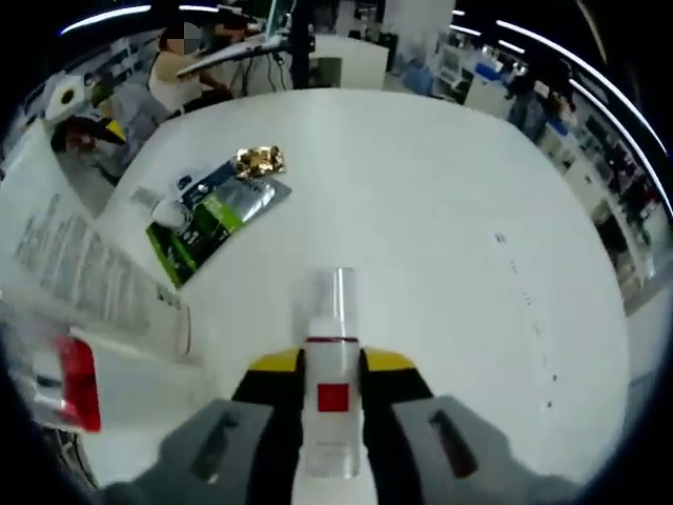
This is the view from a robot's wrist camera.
Taking the surface at <314, 355> as the reference, the surface at <421, 94> is farther away by 2318 millimetres.
The camera sees the surface at <191, 95> at a depth of 959 millimetres.
The estimated depth of the surface at <480, 127> from the camera is 413 millimetres.
Relative to the camera, the surface at <230, 395> sits at a depth of 128 millimetres.
The surface at <405, 74> is at a depth of 2406 millimetres.
In camera coordinates, the surface at <202, 109> has a depth of 390 millimetres.
